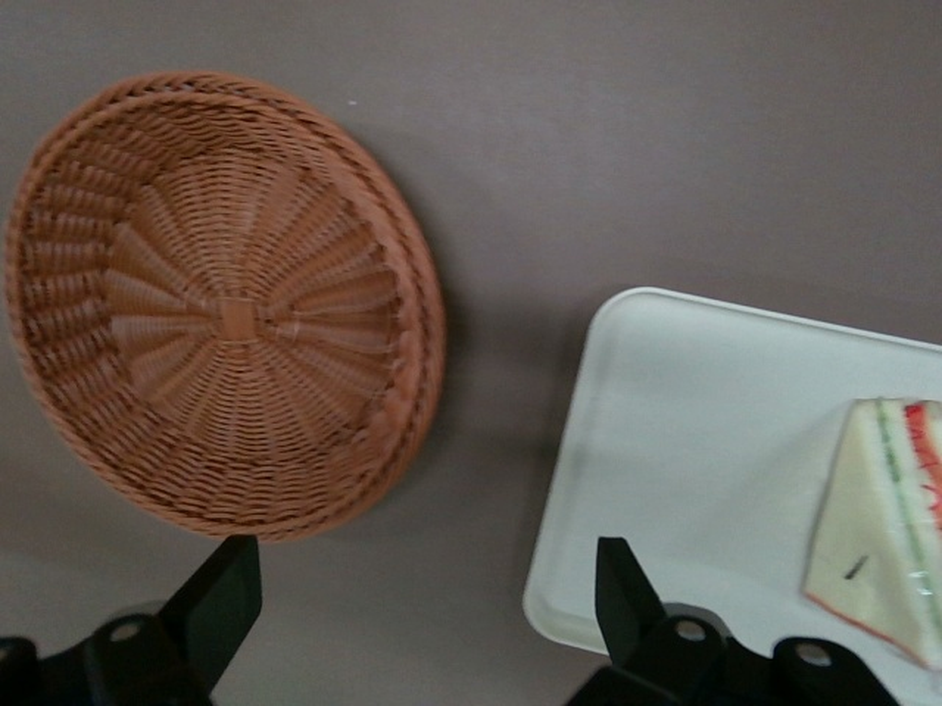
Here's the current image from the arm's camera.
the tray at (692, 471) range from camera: 38 centimeters
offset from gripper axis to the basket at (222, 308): Left by 16 centimeters and up by 5 centimeters
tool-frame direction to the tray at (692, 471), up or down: Down
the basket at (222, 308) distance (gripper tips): 29 centimeters
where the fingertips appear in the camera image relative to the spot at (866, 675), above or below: Above
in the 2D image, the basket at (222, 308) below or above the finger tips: Above
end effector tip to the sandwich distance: 31 centimeters
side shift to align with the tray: Right by 16 centimeters
